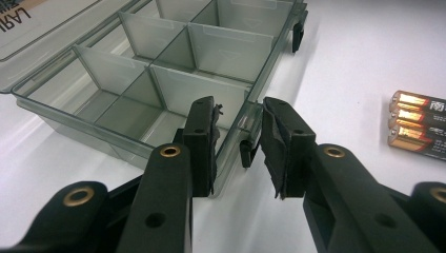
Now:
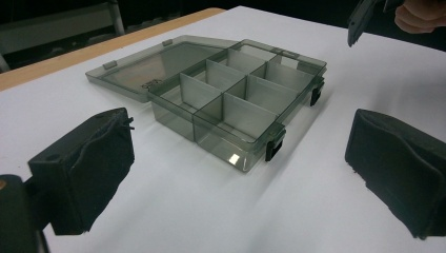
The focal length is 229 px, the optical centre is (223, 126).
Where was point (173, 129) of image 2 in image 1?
[86, 142]
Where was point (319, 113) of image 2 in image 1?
[307, 59]
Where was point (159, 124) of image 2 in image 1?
[65, 138]
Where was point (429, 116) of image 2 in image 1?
out of view
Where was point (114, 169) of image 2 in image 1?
on the gripper
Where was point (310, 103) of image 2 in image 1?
[293, 48]
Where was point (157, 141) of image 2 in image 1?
[63, 171]
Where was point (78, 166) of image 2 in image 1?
on the gripper
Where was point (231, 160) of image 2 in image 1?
hidden
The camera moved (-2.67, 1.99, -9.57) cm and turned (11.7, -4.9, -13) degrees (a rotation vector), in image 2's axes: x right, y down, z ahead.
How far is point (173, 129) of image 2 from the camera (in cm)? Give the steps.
Match in image 1: (86, 142)
Lens distortion: small
With the camera's turn undone = (86, 142) rotated by (-11.7, 4.9, 13) degrees = (103, 159)
Shift in x = 103 - 173 = -70 px
Pixels from centre = 103 - 223 = -120 px
Depth = (focal length * move right - pixels from centre * move ahead) / shift = (229 * (-2.67) - (-120) * (-9.57)) / (-70) = (-611.43 - 1148.4) / (-70) = -1759.83 / (-70) = 25.1 cm
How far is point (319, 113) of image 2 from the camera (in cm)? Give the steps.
Match in image 1: (307, 59)
Lens distortion: small
With the camera's turn undone = (307, 59) rotated by (-11.7, 4.9, 13) degrees = (335, 128)
Shift in x = 335 - 319 = 16 px
Pixels from centre = 335 - 223 = 112 px
Depth = (focal length * move right - pixels from centre * move ahead) / shift = (229 * (-2.67) - 112 * (-9.57)) / 16 = (-611.43 - (-1071.84)) / 16 = 460.41 / 16 = 28.8 cm
